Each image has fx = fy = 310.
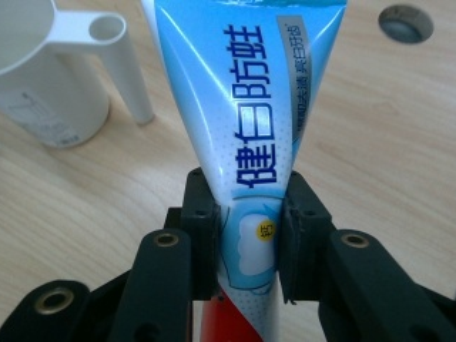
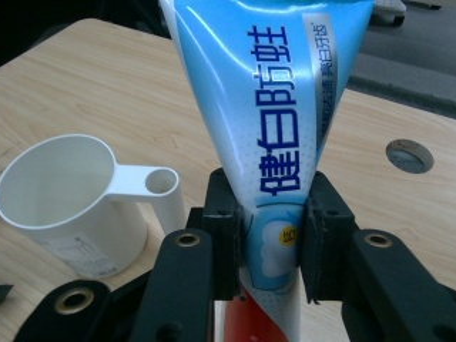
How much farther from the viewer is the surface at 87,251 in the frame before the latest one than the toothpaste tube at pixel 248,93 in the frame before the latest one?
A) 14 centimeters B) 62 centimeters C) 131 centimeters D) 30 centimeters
A)
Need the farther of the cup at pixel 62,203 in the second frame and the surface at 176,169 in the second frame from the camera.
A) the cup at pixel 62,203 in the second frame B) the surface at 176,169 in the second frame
B)
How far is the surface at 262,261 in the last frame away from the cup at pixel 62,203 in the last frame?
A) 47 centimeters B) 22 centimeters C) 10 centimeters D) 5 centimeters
B)
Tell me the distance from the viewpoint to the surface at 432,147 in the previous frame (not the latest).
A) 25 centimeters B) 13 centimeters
A)
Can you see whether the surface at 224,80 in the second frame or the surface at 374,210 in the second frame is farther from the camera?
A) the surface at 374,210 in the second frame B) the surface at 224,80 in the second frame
A)
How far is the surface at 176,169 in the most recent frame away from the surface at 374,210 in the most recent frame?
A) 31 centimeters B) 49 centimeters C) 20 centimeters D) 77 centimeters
C)
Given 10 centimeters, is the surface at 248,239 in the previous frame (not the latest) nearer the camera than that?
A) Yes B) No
A)
